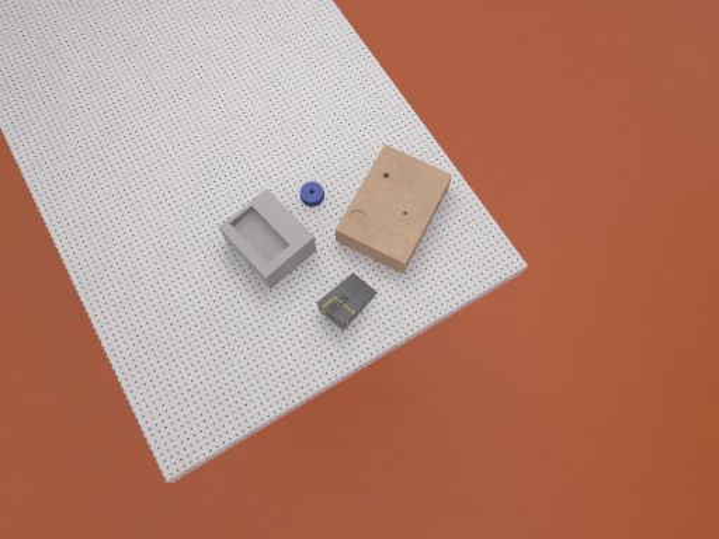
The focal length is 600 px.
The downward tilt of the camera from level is 71 deg.
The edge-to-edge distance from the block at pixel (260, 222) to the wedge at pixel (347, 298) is 6 cm.
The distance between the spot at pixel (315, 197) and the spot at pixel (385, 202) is 10 cm.
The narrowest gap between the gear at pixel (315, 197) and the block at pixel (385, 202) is 4 cm.
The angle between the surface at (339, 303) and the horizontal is 29 deg.
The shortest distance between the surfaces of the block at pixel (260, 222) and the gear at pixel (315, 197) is 3 cm.
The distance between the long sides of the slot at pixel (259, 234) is 4 cm.
